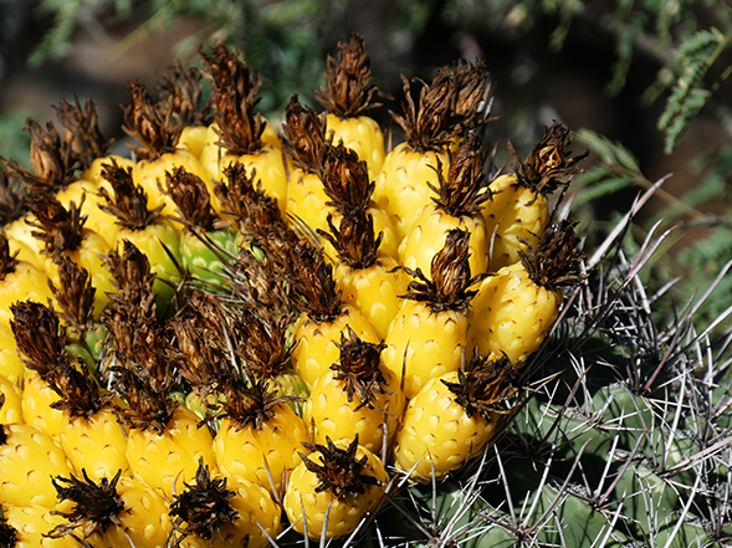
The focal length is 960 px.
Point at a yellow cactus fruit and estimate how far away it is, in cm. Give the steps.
Pixel: (526, 296)
Edge pixels: (485, 353), (574, 224)
Apparent size = √((574 - 485)² + (353 - 224)²) = 157 px
True size ≈ 5.4 cm
Depth = focal length × true size / apparent size = 960 × 5.4 / 157 = 33.0 cm
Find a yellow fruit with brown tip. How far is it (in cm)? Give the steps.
Pixel: (333, 490)
Edge pixels: (292, 527), (374, 454)
Apparent size = √((374 - 292)² + (527 - 454)²) = 110 px
True size ≈ 3.6 cm
Depth = focal length × true size / apparent size = 960 × 3.6 / 110 = 31.4 cm
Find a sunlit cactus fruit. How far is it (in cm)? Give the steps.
Pixel: (224, 517)
Edge pixels: (170, 511), (280, 523)
Apparent size = √((280 - 170)² + (523 - 511)²) = 111 px
True size ≈ 3.6 cm
Depth = focal length × true size / apparent size = 960 × 3.6 / 111 = 31.1 cm
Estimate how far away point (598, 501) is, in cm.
33.6
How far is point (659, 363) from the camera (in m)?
0.384
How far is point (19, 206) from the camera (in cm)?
40.4
